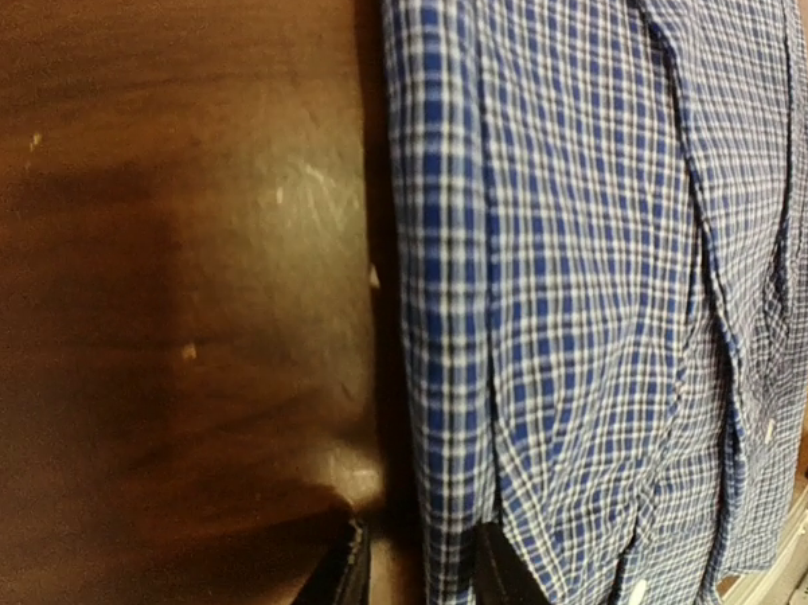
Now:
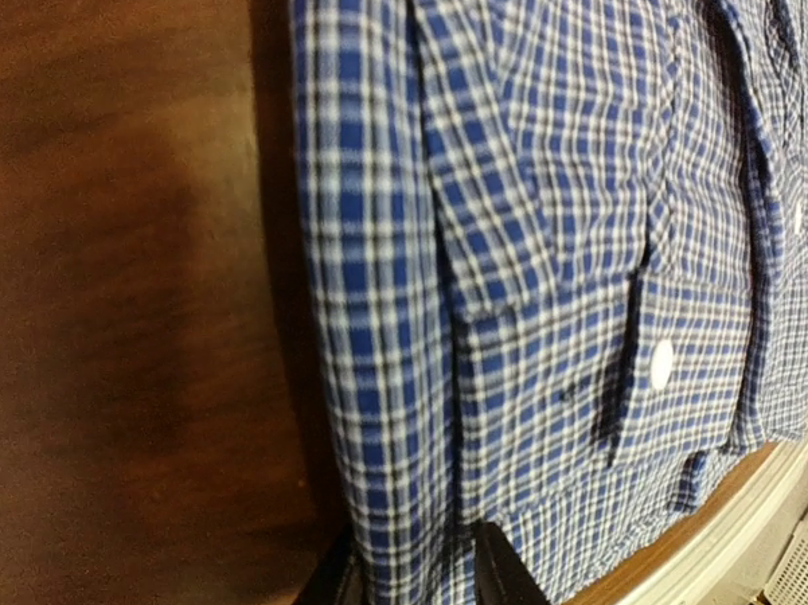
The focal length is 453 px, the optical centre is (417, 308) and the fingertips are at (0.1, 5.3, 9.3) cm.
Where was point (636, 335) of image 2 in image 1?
[619, 589]
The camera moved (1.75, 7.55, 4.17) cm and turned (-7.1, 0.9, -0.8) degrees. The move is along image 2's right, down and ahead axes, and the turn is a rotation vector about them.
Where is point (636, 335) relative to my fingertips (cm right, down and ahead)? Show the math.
Match in image 1: (619, 589)
Lens distortion: too large to triangulate
Depth by eye ≈ 9.7 cm
Right of the camera ≈ 5.1 cm
Down from the camera ≈ 0.6 cm
From the fingertips = (right, down, depth) - fingertips = (5.1, 0.6, 9.7) - (0.1, 5.3, 9.3) = (5.0, -4.7, 0.4) cm
If I closed now, would that point be between the fingertips? no
